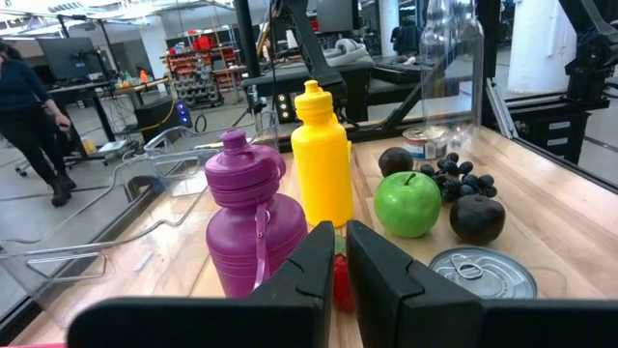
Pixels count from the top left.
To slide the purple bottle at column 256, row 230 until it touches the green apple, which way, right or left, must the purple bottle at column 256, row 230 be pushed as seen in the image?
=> right
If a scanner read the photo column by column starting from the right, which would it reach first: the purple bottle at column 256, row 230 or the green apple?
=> the green apple
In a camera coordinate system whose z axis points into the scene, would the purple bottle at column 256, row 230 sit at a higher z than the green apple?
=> no
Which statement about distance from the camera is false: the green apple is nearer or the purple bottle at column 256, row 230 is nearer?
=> the green apple is nearer
